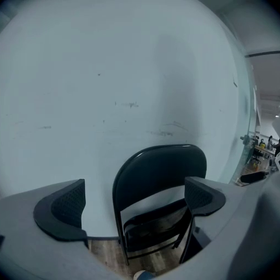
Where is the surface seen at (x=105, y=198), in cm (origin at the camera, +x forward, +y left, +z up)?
(28.5, 13.9, -24.7)

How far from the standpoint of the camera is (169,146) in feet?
0.922

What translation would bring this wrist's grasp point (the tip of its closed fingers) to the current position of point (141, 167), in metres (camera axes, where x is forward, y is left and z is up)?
(0.128, -0.006, -0.027)

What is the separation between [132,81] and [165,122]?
161 millimetres

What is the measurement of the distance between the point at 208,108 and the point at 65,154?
592mm

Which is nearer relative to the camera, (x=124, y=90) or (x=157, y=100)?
(x=124, y=90)

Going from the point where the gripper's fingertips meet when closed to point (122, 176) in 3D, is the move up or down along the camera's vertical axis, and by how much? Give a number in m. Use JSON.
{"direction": "down", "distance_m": 0.053}

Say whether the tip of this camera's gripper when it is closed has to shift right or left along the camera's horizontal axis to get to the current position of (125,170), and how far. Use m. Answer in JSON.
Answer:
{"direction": "left", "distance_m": 0.039}

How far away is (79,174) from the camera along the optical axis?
23.1cm

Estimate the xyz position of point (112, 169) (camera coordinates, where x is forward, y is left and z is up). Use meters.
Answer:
(0.259, 0.090, -0.099)

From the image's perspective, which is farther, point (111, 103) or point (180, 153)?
point (180, 153)

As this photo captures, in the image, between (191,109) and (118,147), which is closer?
(118,147)

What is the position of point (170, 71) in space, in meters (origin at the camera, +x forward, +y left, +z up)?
(0.225, -0.105, 0.230)

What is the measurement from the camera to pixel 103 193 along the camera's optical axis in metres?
0.276

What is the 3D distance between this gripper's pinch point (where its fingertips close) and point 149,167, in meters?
0.145

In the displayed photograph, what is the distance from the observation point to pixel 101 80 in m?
0.183

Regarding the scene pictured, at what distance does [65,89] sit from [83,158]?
0.706 ft

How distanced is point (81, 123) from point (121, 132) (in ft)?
0.392

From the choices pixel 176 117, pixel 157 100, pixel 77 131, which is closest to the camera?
pixel 77 131

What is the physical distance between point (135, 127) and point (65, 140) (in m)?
0.218

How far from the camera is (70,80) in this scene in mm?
156

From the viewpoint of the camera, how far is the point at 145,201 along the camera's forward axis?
349 millimetres

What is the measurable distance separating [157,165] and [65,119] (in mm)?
308

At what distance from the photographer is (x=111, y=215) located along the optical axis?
1.073 ft

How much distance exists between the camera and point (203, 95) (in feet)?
0.942

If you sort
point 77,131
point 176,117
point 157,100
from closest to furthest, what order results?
point 77,131, point 157,100, point 176,117

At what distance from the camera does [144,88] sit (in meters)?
0.220
